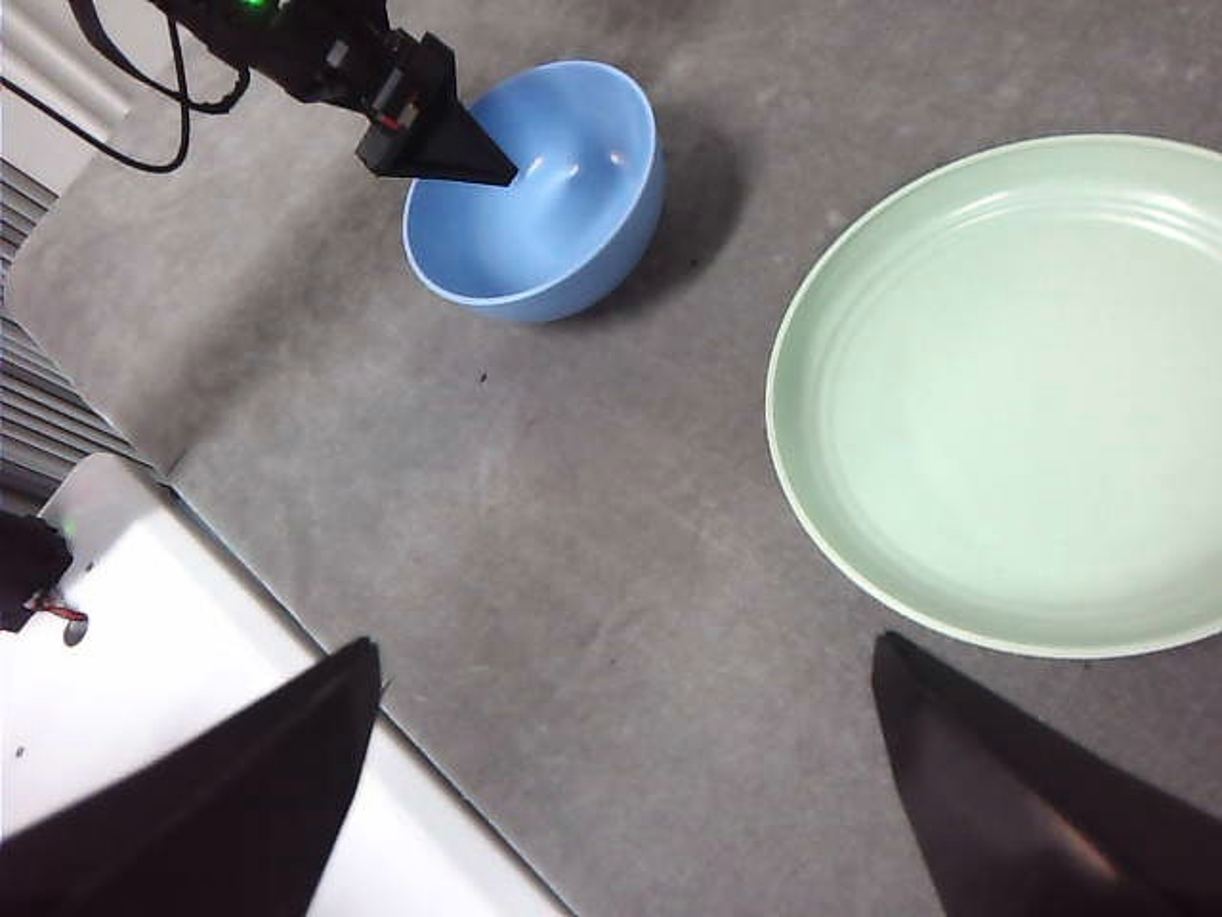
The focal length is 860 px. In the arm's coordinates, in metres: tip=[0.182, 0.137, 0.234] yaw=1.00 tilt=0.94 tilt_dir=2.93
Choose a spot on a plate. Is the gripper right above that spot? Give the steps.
Plate: at (1011, 383)
Spot straight below the gripper: (894, 811)
Gap right in the image ≈ 0.064 m
Gap up in the image ≈ 0.150 m
Image right, in the arm's axes = (cos(yaw), sin(yaw)) = (cos(1.00), sin(1.00)) = (0.540, 0.841)
Image up, in the arm's axes = (-sin(yaw), cos(yaw)) = (-0.841, 0.540)
Move = gap right × image right + gap up × image up = 0.064 × (0.540, 0.841) + 0.150 × (-0.841, 0.540) = (-0.092, 0.135) m
Goal = tip + move = (0.182, 0.137) + (-0.092, 0.135) = (0.090, 0.272) m
Length of the move = √((-0.092)² + 0.135²) = 0.163 m
Lined up (within 0.02 m)? 0.163 ≥ 0.02, so no
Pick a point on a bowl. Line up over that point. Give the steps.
Bowl: at (547, 190)
Spot straight below the gripper: (894, 811)
Gap right in the image ≈ -0.134 m
Gap up in the image ≈ 0.309 m
Image right, in the arm's axes = (cos(yaw), sin(yaw)) = (cos(1.00), sin(1.00)) = (0.540, 0.841)
Image up, in the arm's axes = (-sin(yaw), cos(yaw)) = (-0.841, 0.540)
Move = gap right × image right + gap up × image up = -0.134 × (0.540, 0.841) + 0.309 × (-0.841, 0.540) = (-0.332, 0.054) m
Goal = tip + move = (0.182, 0.137) + (-0.332, 0.054) = (-0.150, 0.191) m
Length of the move = √((-0.332)² + 0.054²) = 0.336 m
Lined up before the move (within 0.02 m)? 0.336 ≥ 0.02, so no
